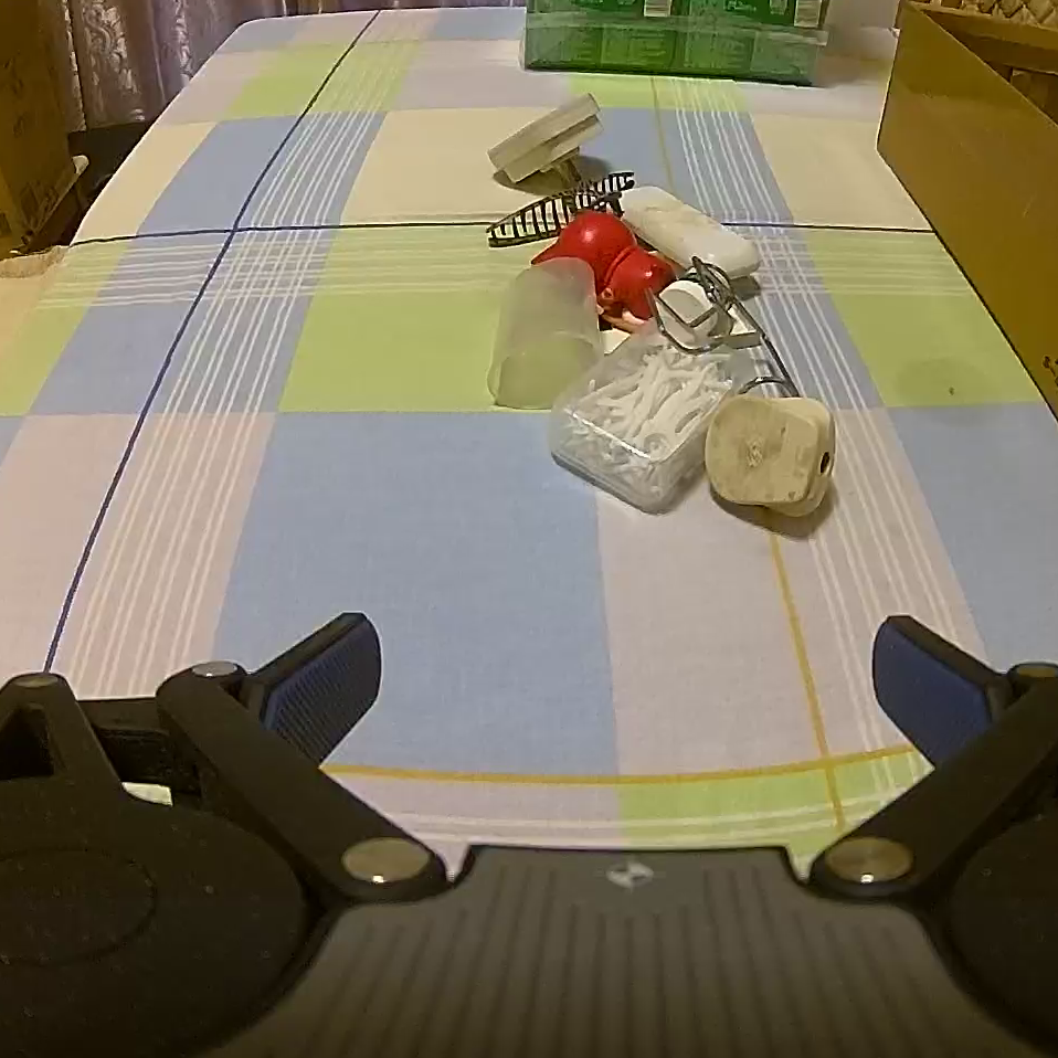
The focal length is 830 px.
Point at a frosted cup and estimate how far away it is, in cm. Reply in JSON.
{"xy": [545, 342], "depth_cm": 37.6}
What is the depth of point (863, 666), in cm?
29.2
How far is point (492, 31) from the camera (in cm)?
74.5
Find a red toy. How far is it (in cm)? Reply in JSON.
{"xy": [611, 260], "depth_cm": 41.8}
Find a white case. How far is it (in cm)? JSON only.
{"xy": [690, 229], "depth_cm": 46.1}
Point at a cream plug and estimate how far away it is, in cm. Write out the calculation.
Location: (768, 455)
Edge pixels: (756, 508), (783, 393)
Size in the image = √((783 - 756)² + (508 - 393)²) = 118 px
Physical size ≈ 4.7 cm
Depth = focal length × physical size / size in the image = 830 × 4.7 / 118 = 33.1 cm
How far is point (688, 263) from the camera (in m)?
0.450
